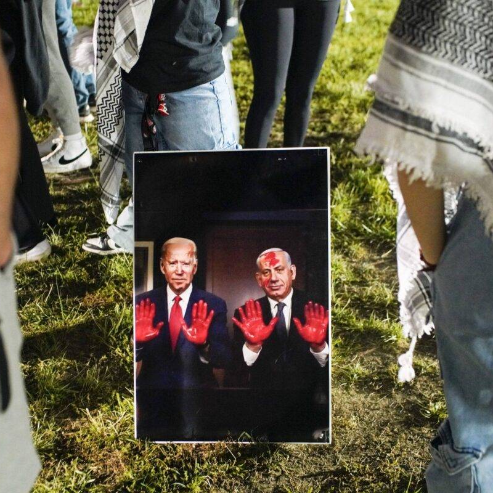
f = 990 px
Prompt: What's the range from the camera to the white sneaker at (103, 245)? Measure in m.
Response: approx. 4.77 m

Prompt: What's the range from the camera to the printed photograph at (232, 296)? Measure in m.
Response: approx. 3.43 m

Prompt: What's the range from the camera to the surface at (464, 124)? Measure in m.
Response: approx. 2.43 m

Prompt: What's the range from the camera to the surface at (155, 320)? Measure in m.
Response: approx. 3.44 m

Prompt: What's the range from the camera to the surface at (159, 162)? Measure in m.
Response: approx. 3.39 m

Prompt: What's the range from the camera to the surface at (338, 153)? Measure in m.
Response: approx. 5.75 m

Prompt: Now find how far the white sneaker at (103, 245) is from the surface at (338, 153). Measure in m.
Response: approx. 1.66 m

